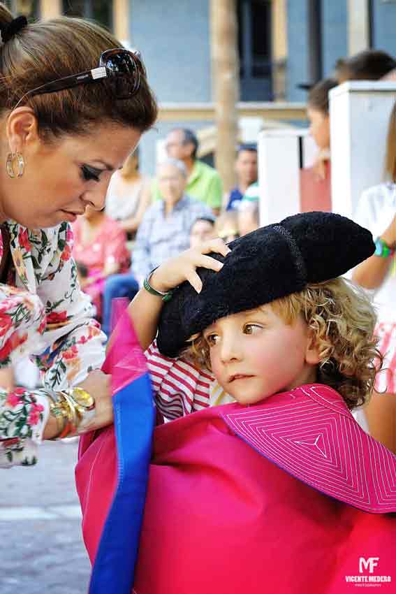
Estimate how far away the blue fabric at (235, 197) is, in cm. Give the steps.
Opposite edges: (238, 188), (226, 210)
Actual span ≈ 17.8 cm
Span in the image = √((238 − 226)² + (210 − 188)²) = 25 px
Focal length ≈ 960 px
Distance = focal length × actual span / span in the image = 960 × 17.8 / 25 = 683.5 cm
